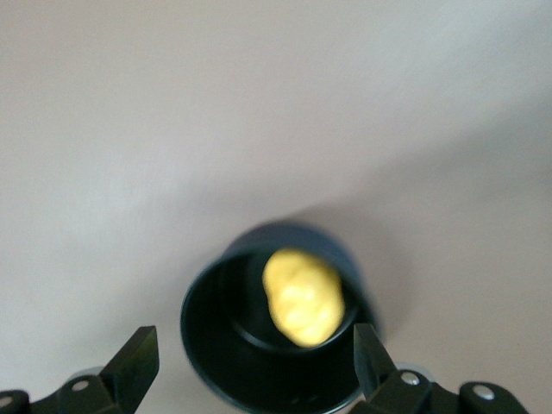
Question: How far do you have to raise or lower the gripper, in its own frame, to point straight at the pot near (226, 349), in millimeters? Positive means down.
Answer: 105

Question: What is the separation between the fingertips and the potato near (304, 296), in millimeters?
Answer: 133

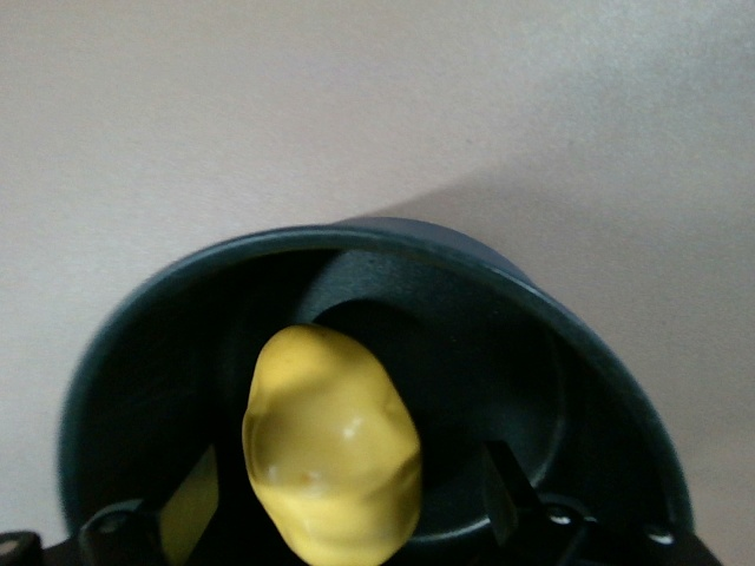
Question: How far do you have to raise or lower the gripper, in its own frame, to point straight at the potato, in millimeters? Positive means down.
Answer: -9

